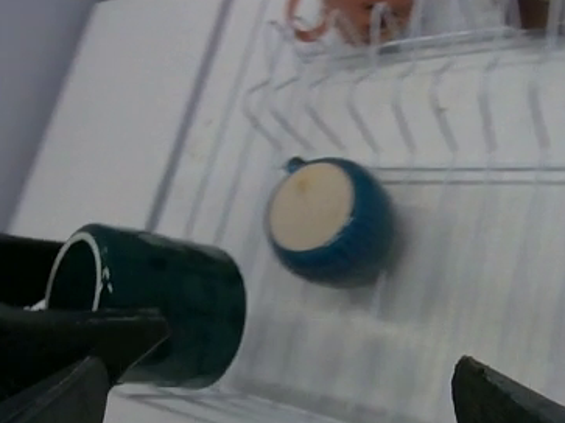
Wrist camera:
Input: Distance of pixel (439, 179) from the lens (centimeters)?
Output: Depth: 45.5 cm.
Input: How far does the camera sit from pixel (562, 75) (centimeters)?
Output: Roughly 43.4 cm.
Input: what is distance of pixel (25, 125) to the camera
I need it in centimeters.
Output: Pixel (25, 125) sits about 85.7 cm away.
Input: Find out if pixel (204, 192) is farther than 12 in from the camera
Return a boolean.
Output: True
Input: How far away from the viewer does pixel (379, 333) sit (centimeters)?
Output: Close to 42.9 cm.
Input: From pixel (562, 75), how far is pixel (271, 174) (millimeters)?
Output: Best guess: 245 mm.
